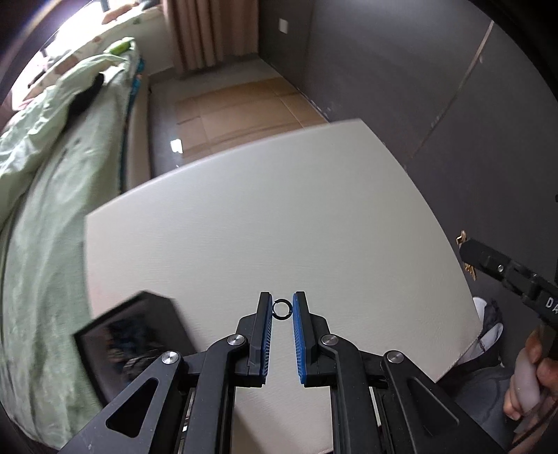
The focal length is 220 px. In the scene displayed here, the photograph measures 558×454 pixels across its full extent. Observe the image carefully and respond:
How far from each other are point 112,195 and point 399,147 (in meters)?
0.810

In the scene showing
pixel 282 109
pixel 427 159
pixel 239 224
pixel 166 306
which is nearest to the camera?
pixel 166 306

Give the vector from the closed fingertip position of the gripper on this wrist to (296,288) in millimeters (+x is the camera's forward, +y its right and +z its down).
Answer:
(66, 15, 8)

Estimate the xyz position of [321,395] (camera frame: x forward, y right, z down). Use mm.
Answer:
(160, 38, 142)

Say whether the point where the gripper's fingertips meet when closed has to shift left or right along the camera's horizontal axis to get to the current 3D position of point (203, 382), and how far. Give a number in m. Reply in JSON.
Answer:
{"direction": "left", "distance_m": 0.024}

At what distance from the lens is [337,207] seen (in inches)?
8.94

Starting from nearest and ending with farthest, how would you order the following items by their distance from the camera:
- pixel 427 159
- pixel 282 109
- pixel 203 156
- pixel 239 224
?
pixel 239 224
pixel 427 159
pixel 203 156
pixel 282 109

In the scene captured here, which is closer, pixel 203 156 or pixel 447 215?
pixel 447 215

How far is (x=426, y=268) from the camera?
0.671ft

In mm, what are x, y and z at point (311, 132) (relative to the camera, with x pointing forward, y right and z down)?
(265, 43, -151)

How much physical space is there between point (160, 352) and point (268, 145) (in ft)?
0.838

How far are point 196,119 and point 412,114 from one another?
3.082 ft

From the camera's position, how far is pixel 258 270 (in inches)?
7.91

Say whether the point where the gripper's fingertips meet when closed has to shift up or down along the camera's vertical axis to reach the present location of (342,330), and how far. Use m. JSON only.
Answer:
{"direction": "down", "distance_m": 0.047}

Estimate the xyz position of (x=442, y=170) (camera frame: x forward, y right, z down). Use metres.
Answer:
(0.466, 0.470, -0.209)

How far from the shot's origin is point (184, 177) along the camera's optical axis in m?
0.234

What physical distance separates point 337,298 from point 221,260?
11.7 centimetres

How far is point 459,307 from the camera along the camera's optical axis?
0.185 meters

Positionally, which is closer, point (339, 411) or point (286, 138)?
point (339, 411)

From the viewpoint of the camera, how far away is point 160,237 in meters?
0.206

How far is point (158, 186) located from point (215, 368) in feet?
0.784

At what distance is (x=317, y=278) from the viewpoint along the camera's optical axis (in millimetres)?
200

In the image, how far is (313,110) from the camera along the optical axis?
925mm

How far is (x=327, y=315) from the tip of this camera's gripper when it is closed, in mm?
80

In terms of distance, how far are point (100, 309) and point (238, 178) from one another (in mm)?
225

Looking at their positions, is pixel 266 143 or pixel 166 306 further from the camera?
pixel 266 143

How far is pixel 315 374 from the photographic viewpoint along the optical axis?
0.219 feet
